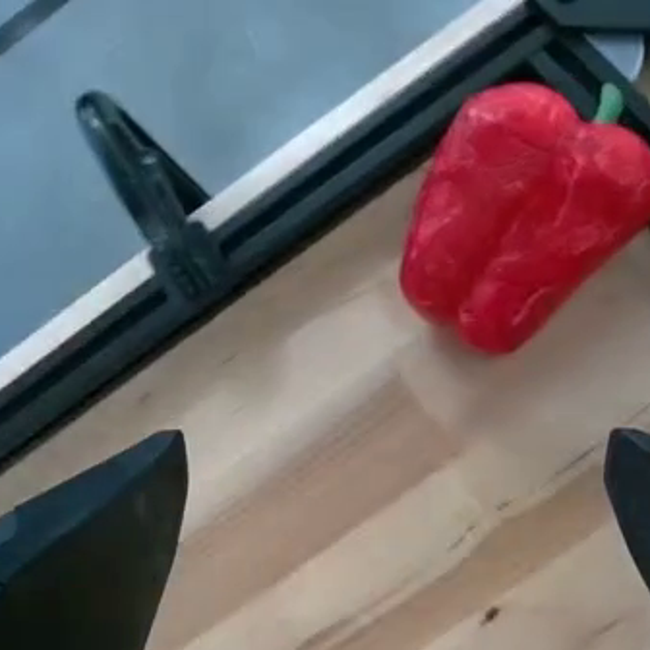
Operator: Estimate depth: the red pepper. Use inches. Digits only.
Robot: 6.9
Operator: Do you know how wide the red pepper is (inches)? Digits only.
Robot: 2.9
